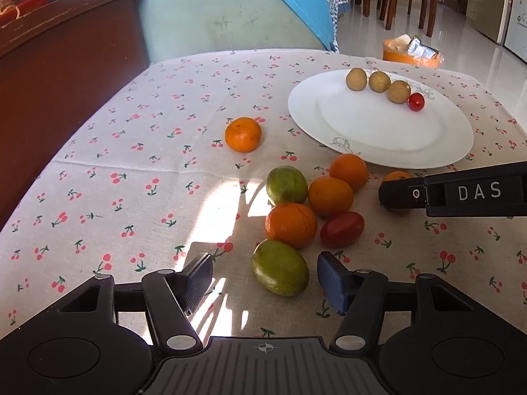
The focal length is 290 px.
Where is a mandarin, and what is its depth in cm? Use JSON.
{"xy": [329, 196], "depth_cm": 18.8}
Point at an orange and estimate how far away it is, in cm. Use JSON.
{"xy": [290, 224], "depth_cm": 17.2}
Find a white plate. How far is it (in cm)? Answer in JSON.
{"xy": [359, 123], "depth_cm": 27.6}
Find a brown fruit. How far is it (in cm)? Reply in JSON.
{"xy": [398, 91], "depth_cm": 28.9}
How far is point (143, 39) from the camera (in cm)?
43.6
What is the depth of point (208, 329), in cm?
14.8
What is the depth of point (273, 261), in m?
0.154
